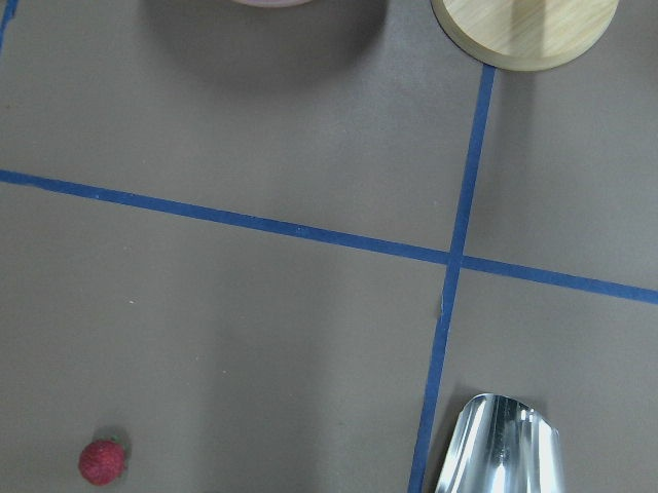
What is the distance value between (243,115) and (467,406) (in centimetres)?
28.5

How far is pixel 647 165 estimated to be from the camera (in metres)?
0.37

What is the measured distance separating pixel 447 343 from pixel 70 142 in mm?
341

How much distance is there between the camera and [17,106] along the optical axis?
387 mm

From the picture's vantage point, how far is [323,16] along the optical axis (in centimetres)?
38.6

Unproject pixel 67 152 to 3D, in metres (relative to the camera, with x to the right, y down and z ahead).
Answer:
(-0.212, -0.075, 0.383)

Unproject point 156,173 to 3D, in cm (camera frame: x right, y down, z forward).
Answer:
(-13.8, -5.7, 38.0)

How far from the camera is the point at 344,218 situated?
14.70 inches

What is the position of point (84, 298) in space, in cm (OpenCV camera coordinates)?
(-19.2, 4.2, 37.3)

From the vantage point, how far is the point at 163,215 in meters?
0.38

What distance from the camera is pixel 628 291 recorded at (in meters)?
0.36

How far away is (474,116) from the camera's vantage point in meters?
0.38

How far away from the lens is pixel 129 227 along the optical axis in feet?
1.24

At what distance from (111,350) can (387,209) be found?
242 millimetres

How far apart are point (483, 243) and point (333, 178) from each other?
12.8 centimetres

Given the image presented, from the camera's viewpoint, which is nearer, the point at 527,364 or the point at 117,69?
the point at 527,364

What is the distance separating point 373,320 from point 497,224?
0.12 m

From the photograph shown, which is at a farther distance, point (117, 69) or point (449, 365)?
point (117, 69)

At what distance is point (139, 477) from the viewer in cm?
36.2

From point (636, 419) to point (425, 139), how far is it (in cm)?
26.7
